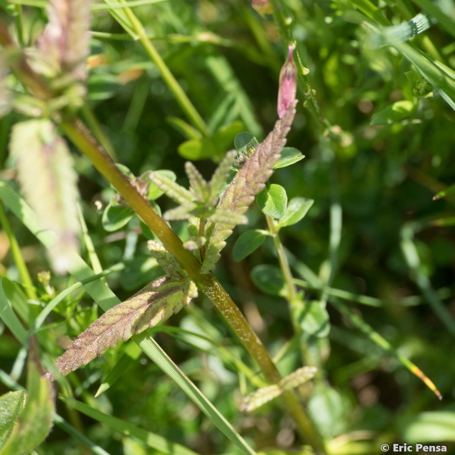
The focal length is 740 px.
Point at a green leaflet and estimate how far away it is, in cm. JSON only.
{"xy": [247, 186], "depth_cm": 10.2}
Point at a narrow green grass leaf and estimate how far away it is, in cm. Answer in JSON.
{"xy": [120, 366], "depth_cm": 12.5}
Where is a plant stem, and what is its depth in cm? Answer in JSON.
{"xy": [192, 270], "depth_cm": 10.7}
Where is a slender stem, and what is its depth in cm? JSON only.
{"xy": [289, 288], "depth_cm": 13.1}
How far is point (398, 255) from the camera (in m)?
0.17
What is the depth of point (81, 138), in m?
0.09
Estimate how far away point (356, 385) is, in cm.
17.9
